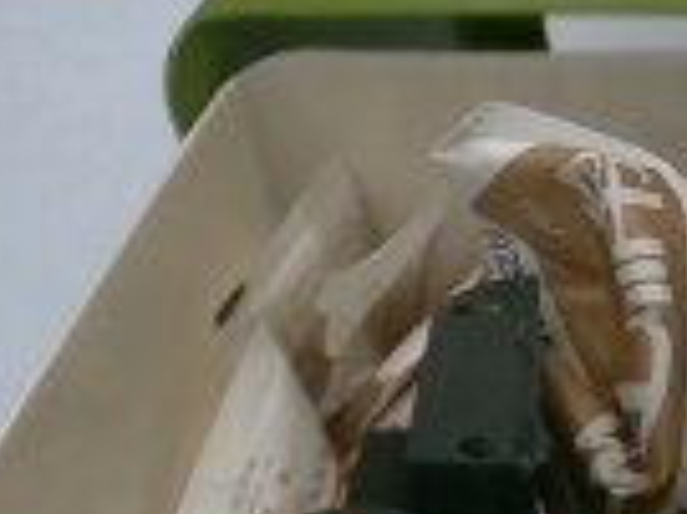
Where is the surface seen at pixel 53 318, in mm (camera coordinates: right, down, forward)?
(-91, 20, 379)

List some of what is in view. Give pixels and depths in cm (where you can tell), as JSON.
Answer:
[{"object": "cream drawer", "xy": [43, 480], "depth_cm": 18.3}, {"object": "crumpled white-and-brown sachet", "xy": [628, 318]}]

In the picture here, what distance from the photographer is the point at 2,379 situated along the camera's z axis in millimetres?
367

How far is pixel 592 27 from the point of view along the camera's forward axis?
19.7cm

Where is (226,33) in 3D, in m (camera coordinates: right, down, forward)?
(-0.021, -0.042, 0.215)

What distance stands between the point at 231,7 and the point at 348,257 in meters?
0.054

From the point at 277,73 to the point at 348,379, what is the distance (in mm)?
60

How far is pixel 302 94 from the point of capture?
0.220m

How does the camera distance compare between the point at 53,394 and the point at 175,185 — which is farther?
the point at 175,185

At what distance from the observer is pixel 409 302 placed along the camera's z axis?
215 millimetres

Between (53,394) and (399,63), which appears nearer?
(53,394)

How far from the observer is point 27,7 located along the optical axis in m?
0.536

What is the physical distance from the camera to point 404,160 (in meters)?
0.224

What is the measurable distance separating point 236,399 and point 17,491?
45 mm

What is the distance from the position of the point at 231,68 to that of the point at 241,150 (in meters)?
0.016

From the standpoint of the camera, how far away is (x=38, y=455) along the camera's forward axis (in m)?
0.182

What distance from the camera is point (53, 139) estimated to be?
0.452m
